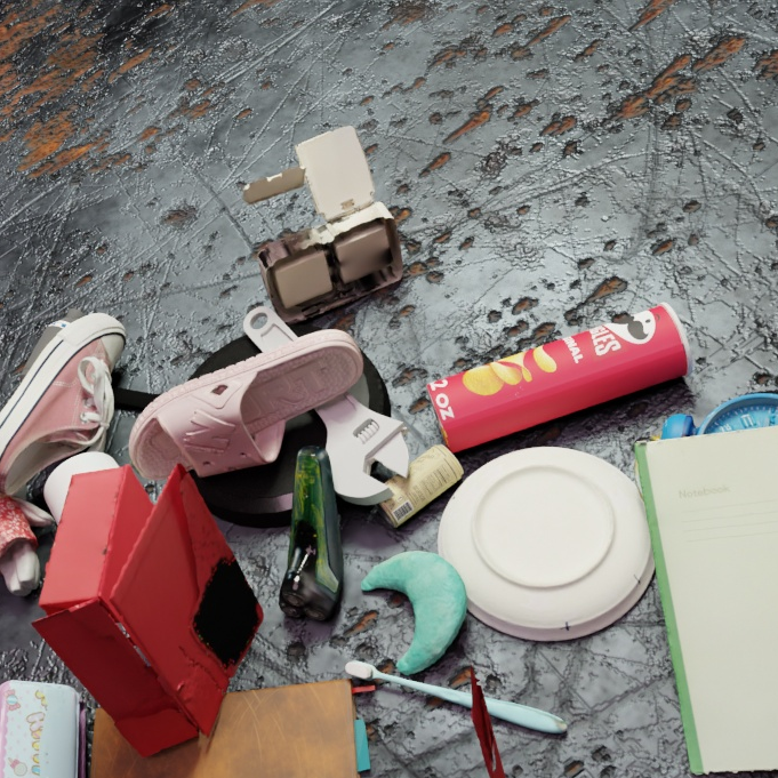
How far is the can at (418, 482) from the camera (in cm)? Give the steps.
Edges: (382, 512), (455, 456)
Real span across the line of sight ≈ 8.3 cm
Span in the image = √((455 - 382)² + (512 - 456)²) = 92 px
Focal length ≈ 1050 px
Distance = focal length · real span / span in the image = 1050 · 8.3 / 92 = 94.7 cm
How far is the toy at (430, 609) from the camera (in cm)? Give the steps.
Edges: (391, 556), (438, 661)
Real span across the line of sight ≈ 9.7 cm
Span in the image = √((438 - 391)² + (661 - 556)²) = 115 px
Distance = focal length · real span / span in the image = 1050 · 9.7 / 115 = 88.6 cm
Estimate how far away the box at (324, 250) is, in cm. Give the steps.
Edges: (300, 142), (363, 296)
Real span across the line of sight ≈ 16.7 cm
Span in the image = √((363 - 300)² + (296 - 142)²) = 166 px
Distance = focal length · real span / span in the image = 1050 · 16.7 / 166 = 105.6 cm
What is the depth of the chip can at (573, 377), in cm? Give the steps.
Edges: (437, 418), (685, 333)
Real span across the line of sight ≈ 23.6 cm
Span in the image = √((685 - 437)² + (418 - 333)²) = 262 px
Distance = focal length · real span / span in the image = 1050 · 23.6 / 262 = 94.6 cm
